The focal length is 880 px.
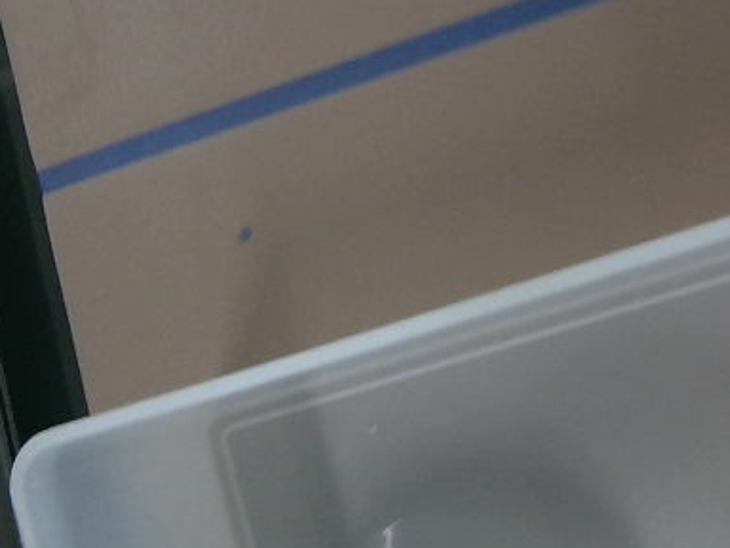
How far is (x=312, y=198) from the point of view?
1.098 feet

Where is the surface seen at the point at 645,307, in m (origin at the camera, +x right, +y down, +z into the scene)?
(0.096, 0.011, 0.302)

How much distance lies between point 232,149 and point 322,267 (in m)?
0.058

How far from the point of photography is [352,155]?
1.084 ft

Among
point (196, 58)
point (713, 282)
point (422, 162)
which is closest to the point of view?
point (713, 282)

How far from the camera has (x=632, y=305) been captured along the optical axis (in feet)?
0.997

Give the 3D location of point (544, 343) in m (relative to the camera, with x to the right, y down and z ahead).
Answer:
(0.063, 0.024, 0.311)

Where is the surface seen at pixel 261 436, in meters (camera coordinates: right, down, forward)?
(-0.039, 0.062, 0.339)

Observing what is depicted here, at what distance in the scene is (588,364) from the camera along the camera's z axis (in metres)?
0.307

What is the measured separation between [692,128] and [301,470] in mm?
187

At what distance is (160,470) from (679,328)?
0.662 feet

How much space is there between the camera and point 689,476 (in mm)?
299

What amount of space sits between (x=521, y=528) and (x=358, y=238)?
0.119 metres

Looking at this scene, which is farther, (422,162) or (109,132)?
(109,132)

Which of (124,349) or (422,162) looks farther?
(124,349)

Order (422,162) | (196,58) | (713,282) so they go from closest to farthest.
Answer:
(713,282), (422,162), (196,58)

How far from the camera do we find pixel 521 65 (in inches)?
12.37

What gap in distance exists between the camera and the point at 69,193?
1.185 feet

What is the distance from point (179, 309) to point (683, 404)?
0.190 metres

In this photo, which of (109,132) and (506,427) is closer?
(506,427)

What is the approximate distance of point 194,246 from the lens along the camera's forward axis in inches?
13.68

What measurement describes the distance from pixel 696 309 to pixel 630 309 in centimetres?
2.2

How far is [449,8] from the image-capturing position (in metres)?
0.320
